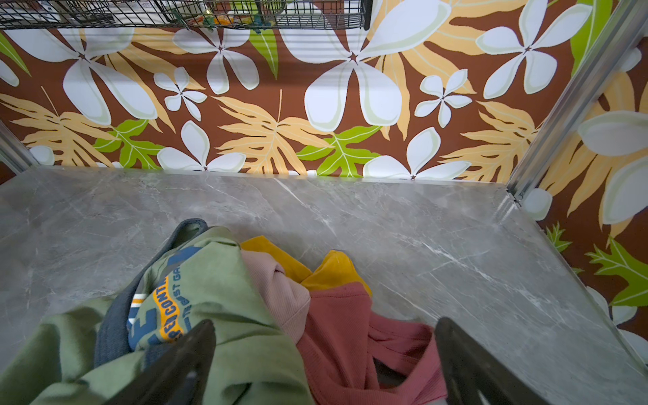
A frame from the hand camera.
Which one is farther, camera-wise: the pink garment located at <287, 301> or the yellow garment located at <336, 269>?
yellow garment
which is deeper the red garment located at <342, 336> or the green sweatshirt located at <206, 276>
red garment
